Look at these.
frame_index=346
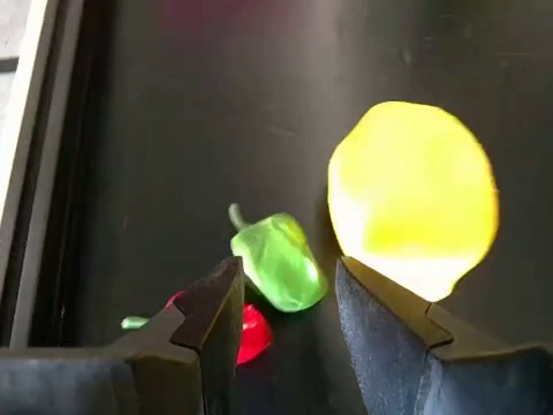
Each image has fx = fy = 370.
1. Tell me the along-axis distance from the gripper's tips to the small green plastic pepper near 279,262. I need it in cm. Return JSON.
{"result_cm": 1.8}
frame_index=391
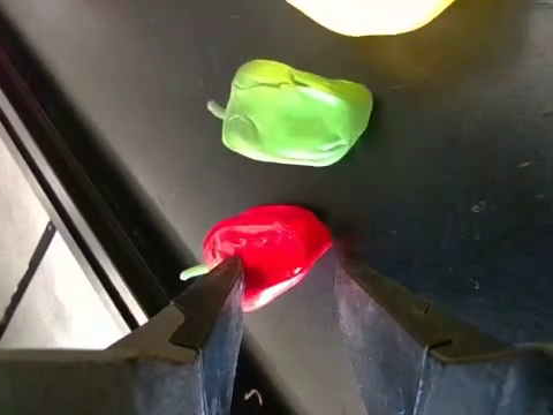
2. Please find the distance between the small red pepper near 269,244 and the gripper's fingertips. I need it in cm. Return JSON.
{"result_cm": 1.6}
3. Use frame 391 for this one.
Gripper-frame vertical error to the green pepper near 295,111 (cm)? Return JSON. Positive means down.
{"down_cm": -4.8}
